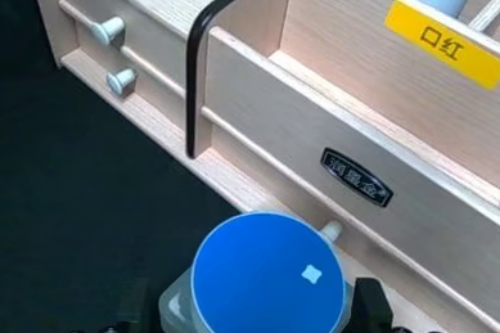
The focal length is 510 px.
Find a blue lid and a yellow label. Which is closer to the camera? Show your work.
Blue lid: at (266, 274), depth ≈ 17.7 cm
Yellow label: at (409, 23), depth ≈ 20.1 cm
Depths: 17.7 < 20.1
Closer: blue lid
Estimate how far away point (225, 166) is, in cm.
26.3
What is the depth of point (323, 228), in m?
0.226
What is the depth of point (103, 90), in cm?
29.2
